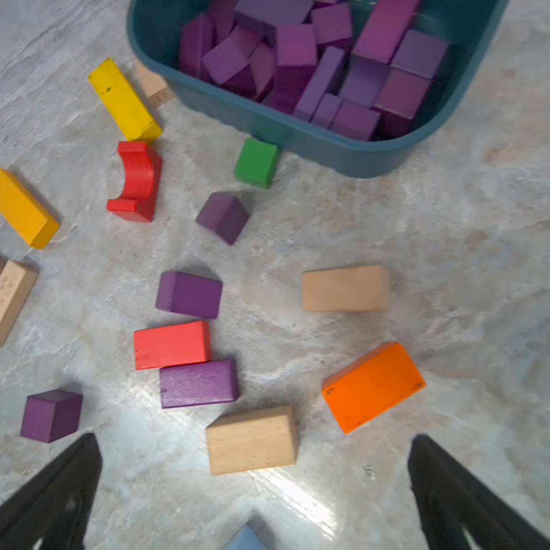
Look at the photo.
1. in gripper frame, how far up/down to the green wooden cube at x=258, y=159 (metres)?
0.05 m up.
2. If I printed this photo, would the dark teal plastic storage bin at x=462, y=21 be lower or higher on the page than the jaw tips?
Higher.
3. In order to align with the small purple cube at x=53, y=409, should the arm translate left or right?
Left.
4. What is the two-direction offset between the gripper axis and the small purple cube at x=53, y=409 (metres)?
0.17 m left, 0.11 m down.
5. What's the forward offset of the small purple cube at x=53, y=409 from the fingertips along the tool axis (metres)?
0.11 m.
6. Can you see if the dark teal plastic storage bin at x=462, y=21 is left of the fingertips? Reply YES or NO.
NO.
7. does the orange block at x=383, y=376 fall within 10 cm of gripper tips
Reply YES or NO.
NO.
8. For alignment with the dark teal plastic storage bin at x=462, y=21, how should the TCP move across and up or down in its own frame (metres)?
0.14 m right, 0.14 m up.
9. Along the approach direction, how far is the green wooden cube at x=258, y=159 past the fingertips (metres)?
0.21 m.
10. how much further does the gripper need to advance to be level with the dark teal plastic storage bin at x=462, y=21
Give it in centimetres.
21 cm.
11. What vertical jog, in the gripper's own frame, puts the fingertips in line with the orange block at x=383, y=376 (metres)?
0.06 m down.
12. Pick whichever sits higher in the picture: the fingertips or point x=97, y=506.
The fingertips.
